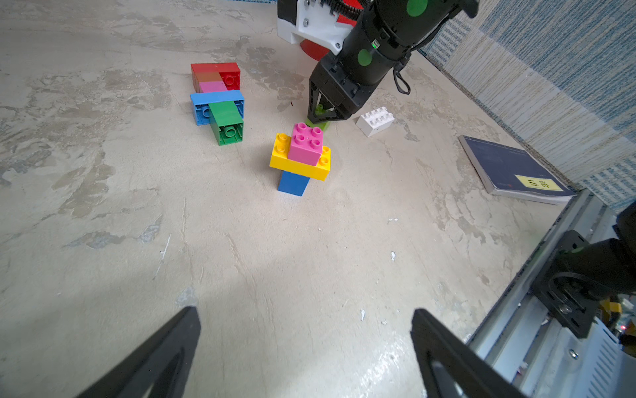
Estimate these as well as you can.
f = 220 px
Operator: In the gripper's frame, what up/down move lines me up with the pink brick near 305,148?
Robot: For the arm to point straight at the pink brick near 305,148, its up/down shift in the end effector's frame is 2.7 cm up.
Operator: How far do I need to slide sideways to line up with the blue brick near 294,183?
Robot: The side-to-side move that centers the gripper on the blue brick near 294,183 is 1.5 cm left.
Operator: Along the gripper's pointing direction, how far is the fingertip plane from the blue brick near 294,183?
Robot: Counting only the direction the gripper points, the blue brick near 294,183 is ahead of the jaw tips by 17.1 cm.
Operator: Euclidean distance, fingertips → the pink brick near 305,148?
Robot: From the fingertips, the distance to the pink brick near 305,148 comes to 14.9 cm.
